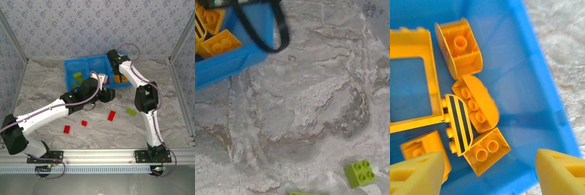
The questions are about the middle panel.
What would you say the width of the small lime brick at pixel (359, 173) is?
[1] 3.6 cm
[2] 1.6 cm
[1]
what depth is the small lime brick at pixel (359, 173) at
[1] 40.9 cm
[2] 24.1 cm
[1]
